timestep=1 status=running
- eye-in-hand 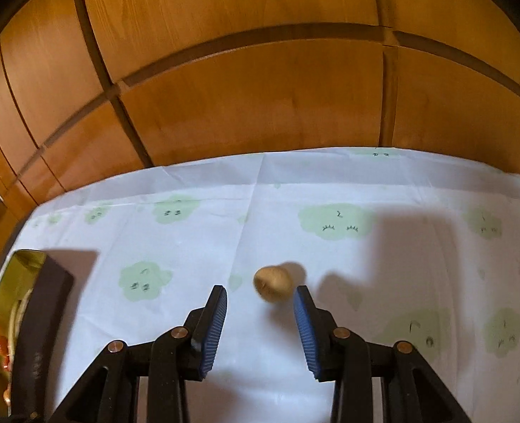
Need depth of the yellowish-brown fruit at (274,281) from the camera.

0.141 m

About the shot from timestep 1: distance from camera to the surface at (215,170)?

0.278 m

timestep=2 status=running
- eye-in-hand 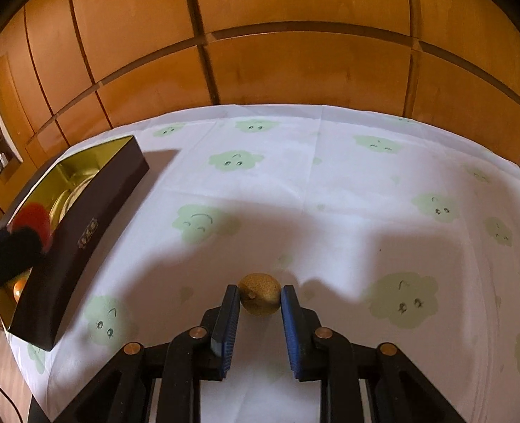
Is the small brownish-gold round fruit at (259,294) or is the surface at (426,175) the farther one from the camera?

The surface at (426,175)

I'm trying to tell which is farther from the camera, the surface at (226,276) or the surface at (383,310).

The surface at (226,276)

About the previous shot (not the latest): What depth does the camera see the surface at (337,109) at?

0.240 m

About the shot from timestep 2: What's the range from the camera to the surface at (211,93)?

0.414 m

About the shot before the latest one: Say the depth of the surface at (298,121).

0.263 m

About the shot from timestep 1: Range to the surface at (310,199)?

0.211 m

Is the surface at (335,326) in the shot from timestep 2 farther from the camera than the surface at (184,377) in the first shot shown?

Yes

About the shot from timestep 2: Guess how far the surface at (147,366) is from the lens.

0.056 m

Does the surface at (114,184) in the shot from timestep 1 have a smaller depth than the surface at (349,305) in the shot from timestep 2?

No

